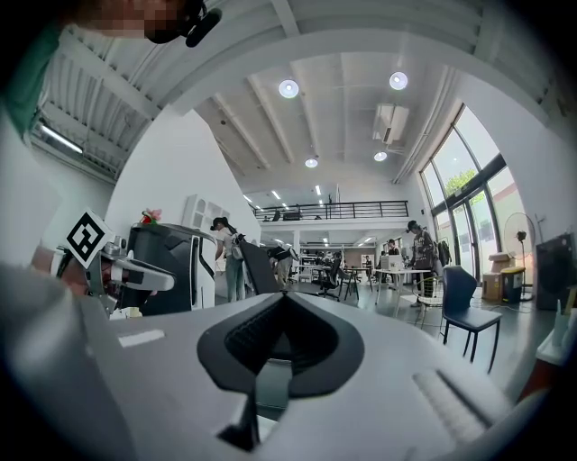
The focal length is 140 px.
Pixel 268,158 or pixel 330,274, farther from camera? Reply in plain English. Of the pair pixel 268,158 and pixel 330,274, the one farther out is pixel 268,158.
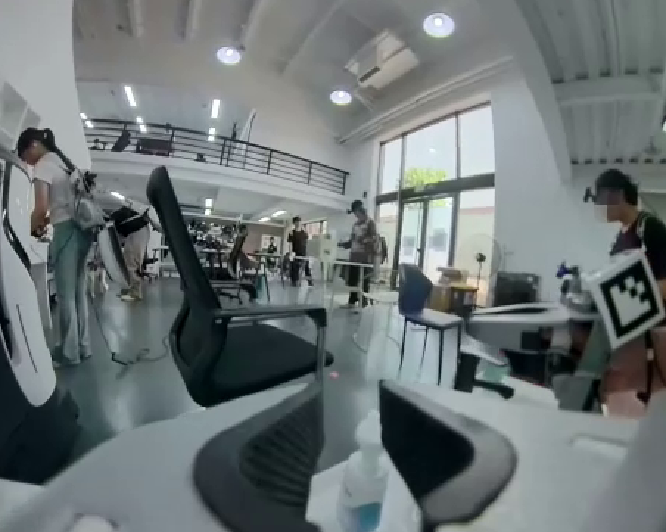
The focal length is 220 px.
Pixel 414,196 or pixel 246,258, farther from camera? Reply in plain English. Of the pair pixel 414,196 and pixel 246,258, the one farther out is pixel 414,196.
